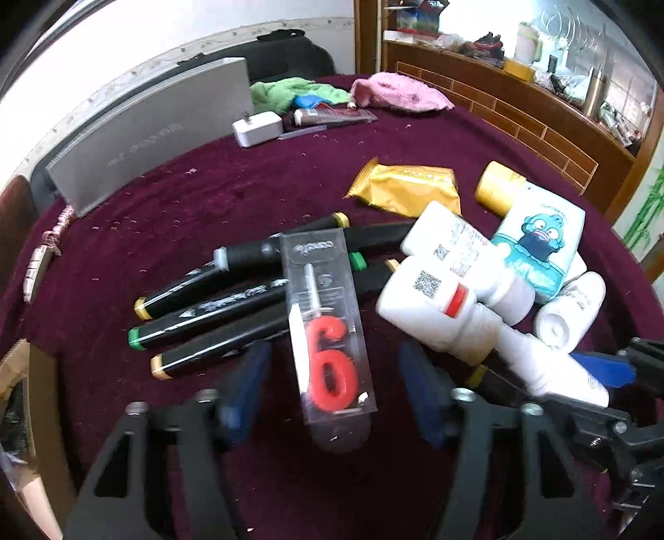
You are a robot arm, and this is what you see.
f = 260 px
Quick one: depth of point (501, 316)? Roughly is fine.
about 11 centimeters
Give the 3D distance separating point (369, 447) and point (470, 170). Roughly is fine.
about 25 centimeters
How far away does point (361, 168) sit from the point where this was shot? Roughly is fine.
about 21 centimeters
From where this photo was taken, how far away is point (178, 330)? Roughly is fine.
about 12 centimeters
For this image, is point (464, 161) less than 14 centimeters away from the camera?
nope
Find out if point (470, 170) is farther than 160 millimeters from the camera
yep
